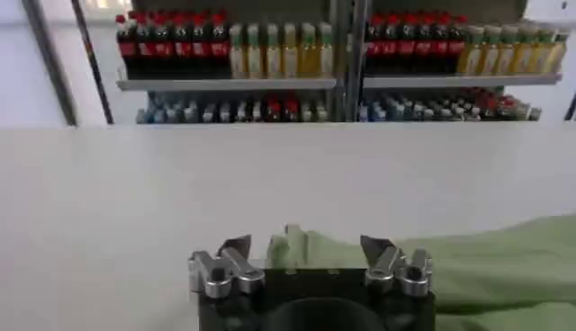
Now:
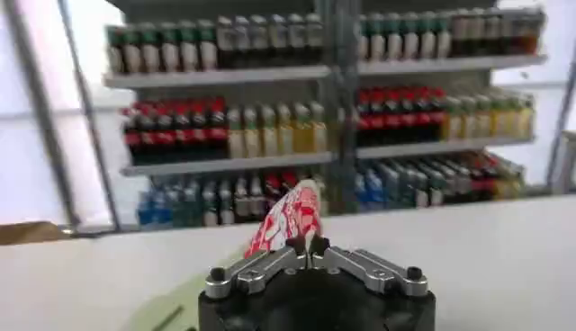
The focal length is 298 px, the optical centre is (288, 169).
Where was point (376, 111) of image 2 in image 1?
[389, 35]
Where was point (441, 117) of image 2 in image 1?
[460, 47]
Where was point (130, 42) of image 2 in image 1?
out of view
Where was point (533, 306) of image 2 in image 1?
[514, 202]
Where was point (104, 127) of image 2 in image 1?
[102, 40]
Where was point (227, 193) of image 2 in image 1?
[227, 115]
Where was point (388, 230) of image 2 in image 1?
[380, 137]
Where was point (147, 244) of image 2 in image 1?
[131, 134]
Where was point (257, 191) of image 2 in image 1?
[258, 115]
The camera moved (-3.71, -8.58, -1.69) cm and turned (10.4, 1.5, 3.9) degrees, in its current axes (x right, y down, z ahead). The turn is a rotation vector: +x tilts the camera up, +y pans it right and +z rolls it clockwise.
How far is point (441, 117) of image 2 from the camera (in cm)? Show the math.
Same point in image 1: (460, 47)
Lens distortion: small
Without the rotation = (460, 47) rotated by (-10.4, -1.5, -3.9) degrees = (434, 97)
Disparity in y = 97 - 117 = -20 px
Pixels from centre = 97 - 169 = -72 px
Depth = (focal length * move down - pixels from centre * move ahead) / disparity = (298 * (-8.58) - (-72) * (-1.69)) / (-20) = (-2556.84 - 121.68) / (-20) = -2678.52 / (-20) = 133.9 cm
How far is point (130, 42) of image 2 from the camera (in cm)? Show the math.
Same point in image 1: out of view, so can't triangulate
Depth ≈ 113.3 cm
